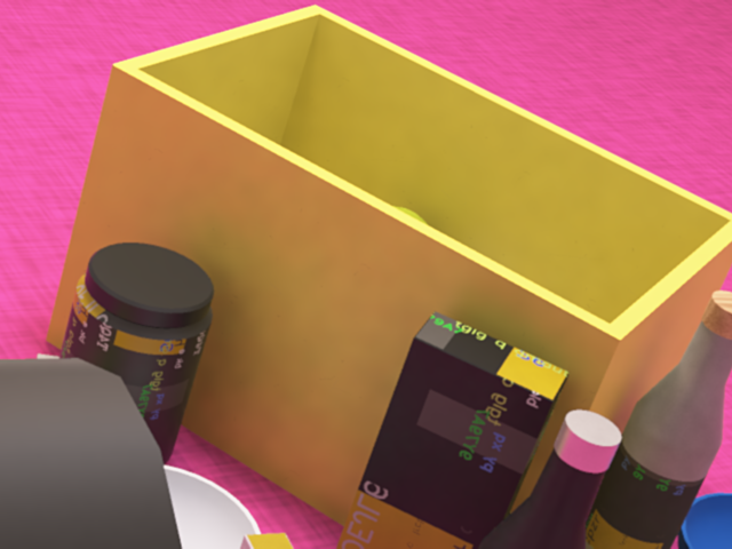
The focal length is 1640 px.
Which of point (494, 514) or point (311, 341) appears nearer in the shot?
point (494, 514)

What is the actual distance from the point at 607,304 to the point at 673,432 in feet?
0.695

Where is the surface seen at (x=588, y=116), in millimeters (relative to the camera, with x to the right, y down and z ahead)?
(259, -184, 1903)

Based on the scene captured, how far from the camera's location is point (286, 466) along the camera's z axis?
109.8 cm

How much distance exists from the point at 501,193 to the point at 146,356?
35.1 cm

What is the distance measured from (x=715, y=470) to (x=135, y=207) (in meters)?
0.514

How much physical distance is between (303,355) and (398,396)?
0.376 ft

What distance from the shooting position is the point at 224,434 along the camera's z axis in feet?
3.662

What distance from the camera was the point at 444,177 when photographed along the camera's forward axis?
4.138ft

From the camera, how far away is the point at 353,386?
3.449ft

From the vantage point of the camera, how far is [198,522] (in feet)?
3.327

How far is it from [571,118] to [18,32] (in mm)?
637

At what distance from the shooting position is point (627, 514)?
41.60 inches

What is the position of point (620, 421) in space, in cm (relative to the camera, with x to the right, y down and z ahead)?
(16.9, 9.8, 108.9)

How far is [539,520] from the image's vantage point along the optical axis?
2.770 ft

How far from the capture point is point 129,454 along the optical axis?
0.701 ft

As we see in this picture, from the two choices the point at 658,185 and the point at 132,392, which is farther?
the point at 658,185

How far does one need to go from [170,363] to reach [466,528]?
8.24 inches

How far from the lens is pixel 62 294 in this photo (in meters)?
1.153

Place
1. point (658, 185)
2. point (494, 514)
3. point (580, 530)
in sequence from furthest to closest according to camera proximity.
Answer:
1. point (658, 185)
2. point (494, 514)
3. point (580, 530)

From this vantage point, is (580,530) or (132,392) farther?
(132,392)

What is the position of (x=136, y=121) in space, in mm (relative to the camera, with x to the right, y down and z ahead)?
(-151, -100, 1076)

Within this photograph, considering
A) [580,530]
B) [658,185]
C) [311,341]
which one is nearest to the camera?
[580,530]
